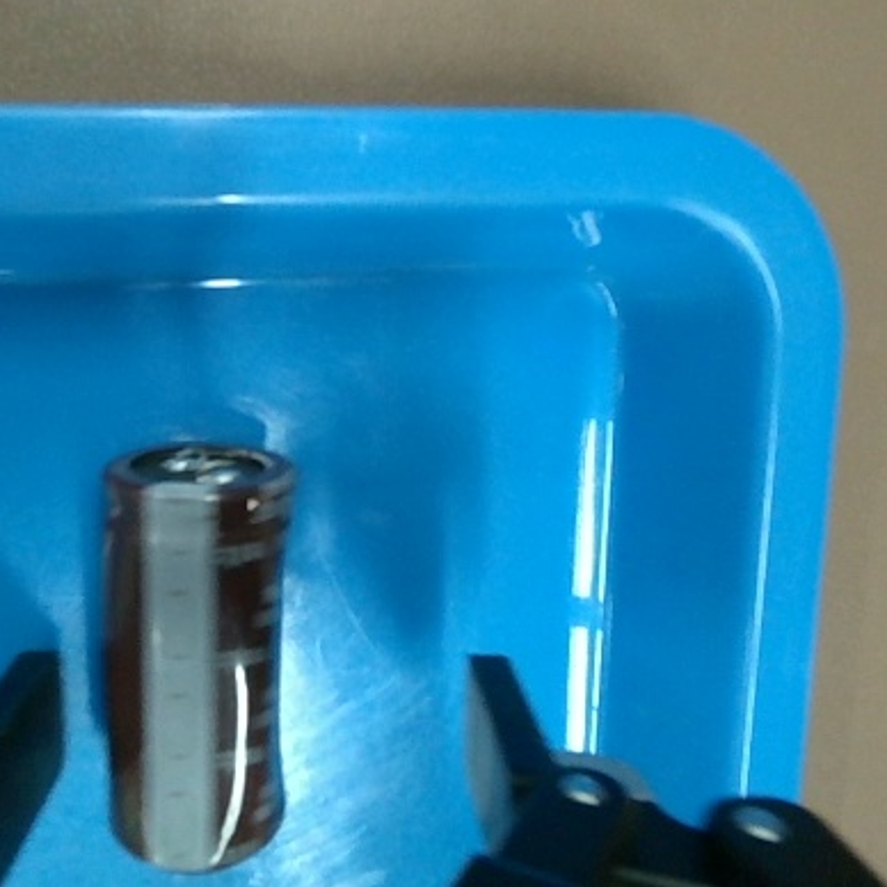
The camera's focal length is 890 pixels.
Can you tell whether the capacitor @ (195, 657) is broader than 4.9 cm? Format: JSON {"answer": false}
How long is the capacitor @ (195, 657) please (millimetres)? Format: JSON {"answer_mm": 66}
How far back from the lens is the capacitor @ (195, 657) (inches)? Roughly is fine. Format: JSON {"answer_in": 5}
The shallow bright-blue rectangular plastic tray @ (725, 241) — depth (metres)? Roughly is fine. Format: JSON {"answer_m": 0.14}
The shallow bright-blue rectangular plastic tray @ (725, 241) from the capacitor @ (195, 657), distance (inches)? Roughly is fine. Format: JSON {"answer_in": 4}
